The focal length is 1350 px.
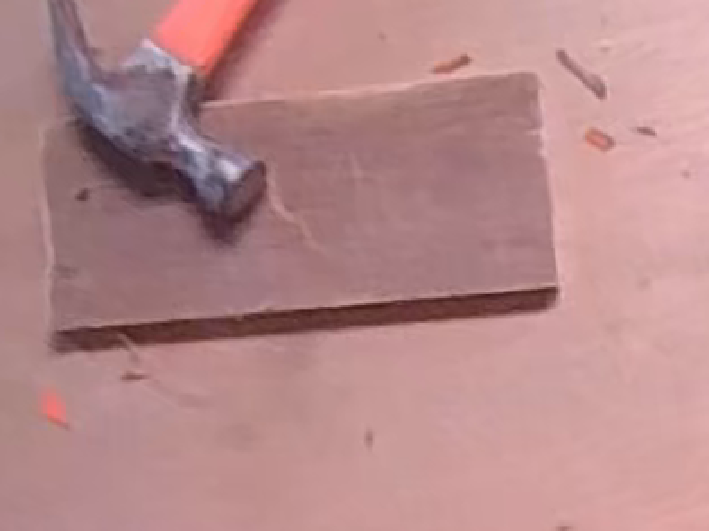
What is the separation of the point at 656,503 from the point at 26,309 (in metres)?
0.237

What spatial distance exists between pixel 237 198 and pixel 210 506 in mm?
111

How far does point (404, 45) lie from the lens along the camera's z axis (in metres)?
0.489

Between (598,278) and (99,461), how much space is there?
0.631 ft

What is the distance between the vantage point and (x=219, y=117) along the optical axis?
18.87 inches

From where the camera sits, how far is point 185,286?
47.5cm

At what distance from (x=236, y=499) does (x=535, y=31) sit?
0.198m

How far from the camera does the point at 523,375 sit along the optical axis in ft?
1.544

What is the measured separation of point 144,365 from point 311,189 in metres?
0.089

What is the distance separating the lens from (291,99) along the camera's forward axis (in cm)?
48.2

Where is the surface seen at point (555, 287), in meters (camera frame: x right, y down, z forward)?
(0.070, 0.008, 0.467)

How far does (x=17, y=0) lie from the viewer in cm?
49.6

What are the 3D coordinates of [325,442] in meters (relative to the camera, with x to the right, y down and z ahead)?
(-0.010, 0.063, 0.480)

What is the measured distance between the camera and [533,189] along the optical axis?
1.528 ft

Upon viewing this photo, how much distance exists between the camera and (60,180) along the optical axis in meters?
0.492

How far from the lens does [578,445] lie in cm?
46.6

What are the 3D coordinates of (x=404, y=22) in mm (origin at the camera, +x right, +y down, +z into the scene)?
(18, -88, 489)

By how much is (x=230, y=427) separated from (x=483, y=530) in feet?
0.318
